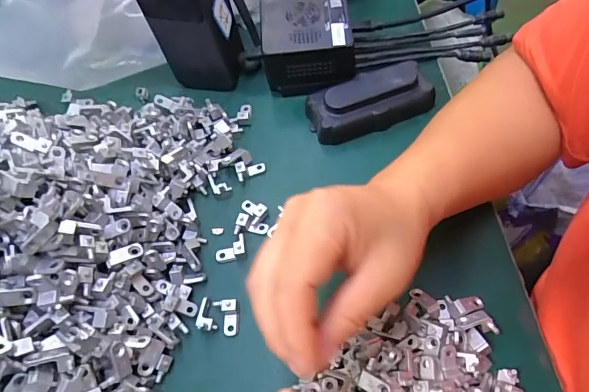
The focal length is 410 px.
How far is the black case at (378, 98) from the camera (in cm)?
35.4
